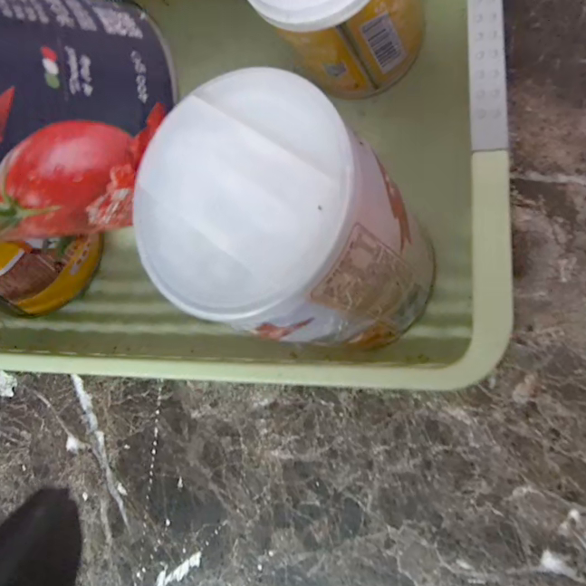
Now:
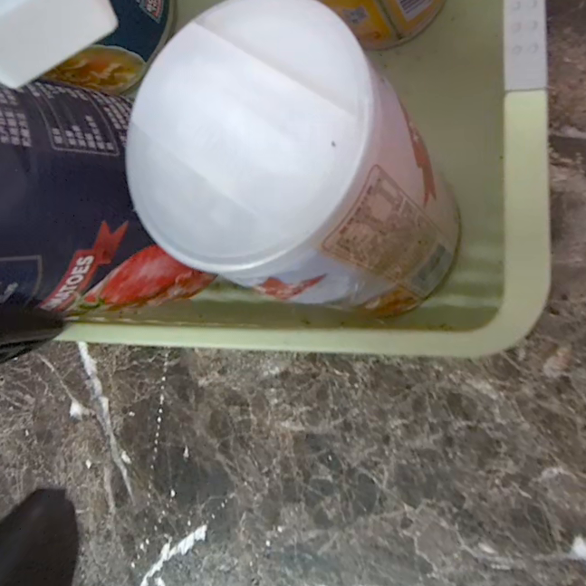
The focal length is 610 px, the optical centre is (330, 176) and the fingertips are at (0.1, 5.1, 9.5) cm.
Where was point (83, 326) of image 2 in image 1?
[79, 360]
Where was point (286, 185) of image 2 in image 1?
[278, 243]
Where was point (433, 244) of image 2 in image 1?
[409, 284]
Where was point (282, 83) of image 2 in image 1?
[273, 152]
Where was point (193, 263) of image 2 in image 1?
[194, 312]
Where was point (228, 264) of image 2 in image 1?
[226, 313]
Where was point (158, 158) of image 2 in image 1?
[162, 217]
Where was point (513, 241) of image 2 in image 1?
[480, 284]
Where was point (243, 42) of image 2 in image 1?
[237, 113]
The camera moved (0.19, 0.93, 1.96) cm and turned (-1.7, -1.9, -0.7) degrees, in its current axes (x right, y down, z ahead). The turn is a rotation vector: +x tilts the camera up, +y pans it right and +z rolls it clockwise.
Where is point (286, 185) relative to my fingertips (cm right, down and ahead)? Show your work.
In image 1: (278, 243)
Lens distortion: small, but non-square pixels can throw off triangulation
Estimated depth: about 13.6 cm
Right of the camera = (x - centre x) * depth / focal length = (286 - 330) * 13.6 / 610 = -1.0 cm
Down from the camera = (y - centre y) * depth / focal length = (185 - 176) * 13.6 / 610 = 0.2 cm
From the fingertips = (right, down, depth) - fingertips = (-1.0, 0.2, 13.6) - (0.1, 5.1, 9.5) = (-1.1, -4.9, 4.1) cm
Between the fingers? no
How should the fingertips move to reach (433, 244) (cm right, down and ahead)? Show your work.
In image 1: (409, 284)
Lens distortion: small, but non-square pixels can throw off triangulation
Estimated depth: about 20.3 cm
Right of the camera: about 3.4 cm
Down from the camera: about 2.1 cm
From the fingertips = (right, down, depth) - fingertips = (3.4, 2.1, 20.3) - (0.1, 5.1, 9.5) = (3.3, -3.0, 10.8) cm
Between the fingers? no
